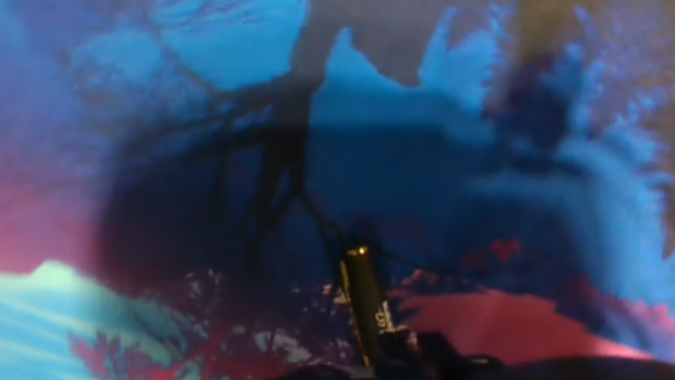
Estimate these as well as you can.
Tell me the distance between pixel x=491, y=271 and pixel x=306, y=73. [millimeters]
107 millimetres
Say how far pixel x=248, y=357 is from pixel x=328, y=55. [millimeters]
128 millimetres
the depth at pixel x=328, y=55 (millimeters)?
266 millimetres
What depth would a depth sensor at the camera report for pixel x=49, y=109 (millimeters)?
270 millimetres
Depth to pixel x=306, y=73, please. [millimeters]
267 millimetres
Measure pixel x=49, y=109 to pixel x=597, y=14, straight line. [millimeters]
210 millimetres
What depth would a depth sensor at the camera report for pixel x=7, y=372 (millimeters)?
294 millimetres
